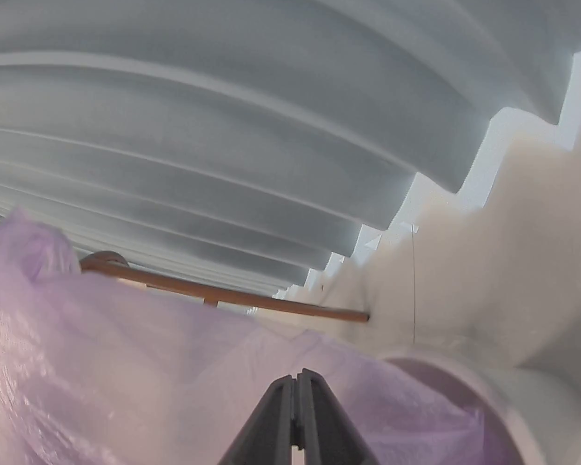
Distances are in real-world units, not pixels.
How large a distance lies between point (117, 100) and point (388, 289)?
693 millimetres

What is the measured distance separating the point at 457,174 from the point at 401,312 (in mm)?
296

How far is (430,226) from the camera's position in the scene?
1.510 feet

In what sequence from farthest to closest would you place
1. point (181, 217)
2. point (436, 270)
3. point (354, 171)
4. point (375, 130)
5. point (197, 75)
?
point (181, 217) > point (354, 171) > point (436, 270) > point (375, 130) > point (197, 75)

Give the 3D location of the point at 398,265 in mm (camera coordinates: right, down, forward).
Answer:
(250, 72, 520)

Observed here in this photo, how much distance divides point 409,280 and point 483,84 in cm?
39.1

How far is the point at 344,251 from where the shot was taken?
0.687 meters

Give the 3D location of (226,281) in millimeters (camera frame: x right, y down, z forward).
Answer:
(-304, 226, 1102)

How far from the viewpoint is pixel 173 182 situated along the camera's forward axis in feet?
1.846

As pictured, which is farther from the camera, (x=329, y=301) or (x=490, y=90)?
(x=329, y=301)

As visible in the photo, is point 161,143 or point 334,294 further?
point 334,294

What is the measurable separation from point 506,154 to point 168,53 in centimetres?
52.4

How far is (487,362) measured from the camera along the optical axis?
0.814 ft

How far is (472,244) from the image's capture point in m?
0.346

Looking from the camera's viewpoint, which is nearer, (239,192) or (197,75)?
(197,75)

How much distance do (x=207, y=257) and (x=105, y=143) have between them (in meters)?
0.589

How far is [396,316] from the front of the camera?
472 millimetres

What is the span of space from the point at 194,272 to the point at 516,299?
1088 mm

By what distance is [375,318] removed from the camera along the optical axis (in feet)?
1.766

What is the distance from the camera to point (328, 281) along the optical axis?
2.803ft

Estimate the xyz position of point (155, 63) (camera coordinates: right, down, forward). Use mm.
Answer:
(-169, -213, 248)

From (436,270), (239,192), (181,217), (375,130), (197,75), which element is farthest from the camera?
(181,217)

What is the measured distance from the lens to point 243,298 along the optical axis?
1.690ft
